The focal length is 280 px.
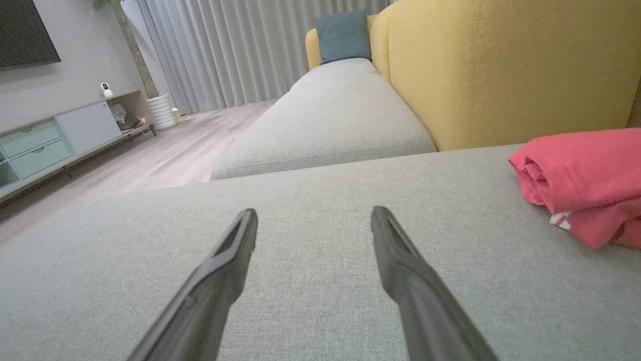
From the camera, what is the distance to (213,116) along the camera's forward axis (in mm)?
3476

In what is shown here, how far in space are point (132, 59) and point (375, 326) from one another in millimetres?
4001

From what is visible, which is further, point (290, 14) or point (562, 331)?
point (290, 14)

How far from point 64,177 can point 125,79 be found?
137.2 cm

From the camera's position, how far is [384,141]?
25.05 inches

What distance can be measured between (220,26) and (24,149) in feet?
8.271

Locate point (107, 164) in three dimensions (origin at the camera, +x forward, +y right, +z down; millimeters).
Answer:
(2355, -1839, -143)

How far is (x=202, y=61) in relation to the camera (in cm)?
368.1

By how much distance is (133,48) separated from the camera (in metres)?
3.047

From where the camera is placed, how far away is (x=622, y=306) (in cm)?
17.3

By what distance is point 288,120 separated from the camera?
83.6 cm

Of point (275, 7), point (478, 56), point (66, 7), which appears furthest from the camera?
point (275, 7)

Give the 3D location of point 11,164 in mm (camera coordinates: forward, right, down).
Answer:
(1659, -1966, -105)

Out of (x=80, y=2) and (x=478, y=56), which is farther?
(x=80, y=2)

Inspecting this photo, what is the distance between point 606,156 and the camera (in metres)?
0.218

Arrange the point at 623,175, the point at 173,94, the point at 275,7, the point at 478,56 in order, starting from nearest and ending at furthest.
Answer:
the point at 623,175
the point at 478,56
the point at 275,7
the point at 173,94

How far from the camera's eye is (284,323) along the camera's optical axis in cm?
20.5

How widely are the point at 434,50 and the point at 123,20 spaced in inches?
141.58

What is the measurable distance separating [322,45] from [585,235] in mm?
2738

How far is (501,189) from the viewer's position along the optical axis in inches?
12.04

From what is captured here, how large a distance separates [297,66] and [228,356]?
3.792 meters

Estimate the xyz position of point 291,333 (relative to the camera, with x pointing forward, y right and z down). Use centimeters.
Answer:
(19.7, -2.1, 11.0)

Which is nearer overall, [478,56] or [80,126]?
[478,56]
